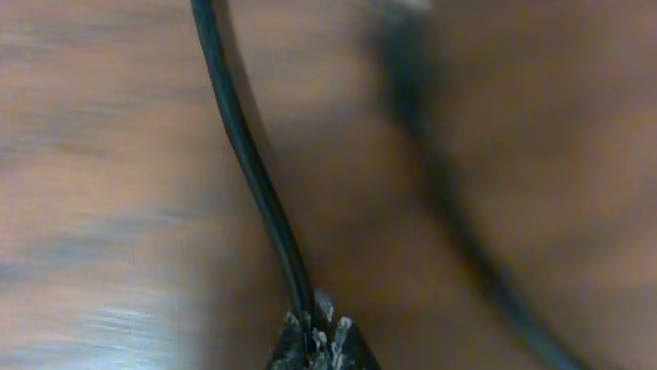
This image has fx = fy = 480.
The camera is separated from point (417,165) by 0.101 metres.
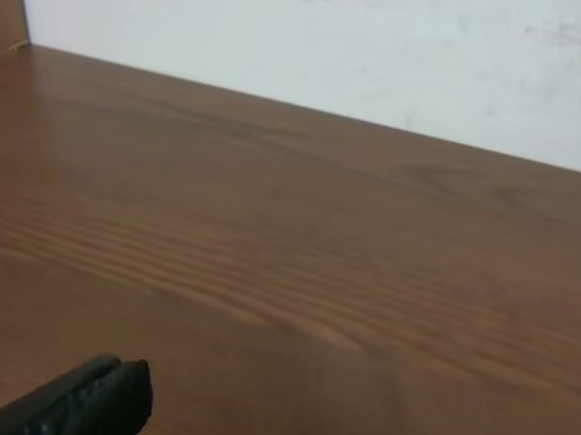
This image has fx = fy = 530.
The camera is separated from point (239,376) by 0.306 metres.
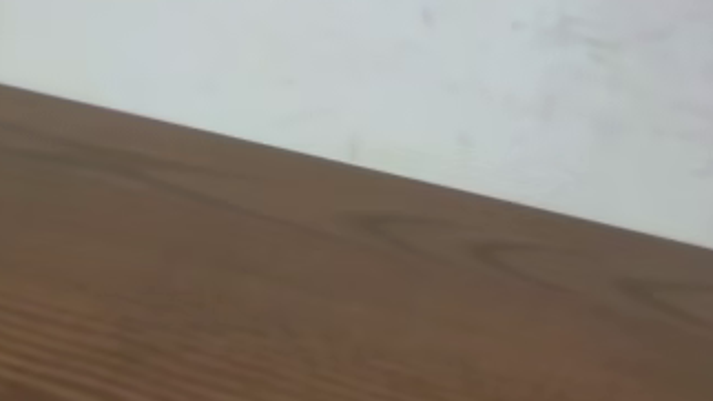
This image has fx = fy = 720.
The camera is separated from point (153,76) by 0.621 metres.
